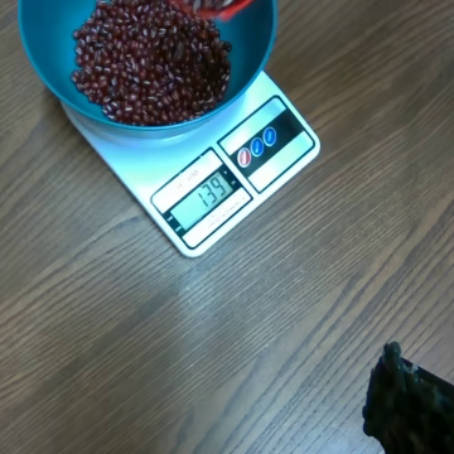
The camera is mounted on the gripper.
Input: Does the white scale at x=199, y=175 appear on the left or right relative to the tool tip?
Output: right
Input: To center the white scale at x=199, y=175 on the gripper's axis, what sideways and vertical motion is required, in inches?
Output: right: 0.6; down: 1.5
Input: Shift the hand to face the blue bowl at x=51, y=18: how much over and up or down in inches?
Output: left: 3.7; up: 3.1
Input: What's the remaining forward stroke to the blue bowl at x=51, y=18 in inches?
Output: 10.2
